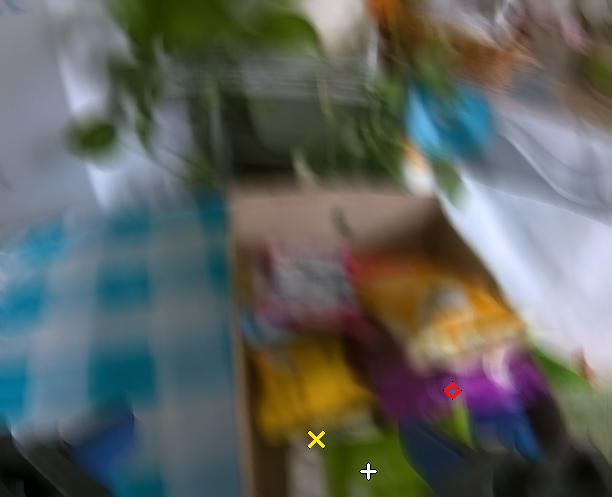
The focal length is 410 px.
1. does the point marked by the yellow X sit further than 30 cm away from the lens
nope
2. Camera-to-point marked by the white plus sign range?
Maybe 19.4 cm.
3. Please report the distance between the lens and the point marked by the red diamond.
That's 20.9 cm.
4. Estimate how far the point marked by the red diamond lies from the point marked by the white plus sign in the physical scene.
roughly 6.3 cm
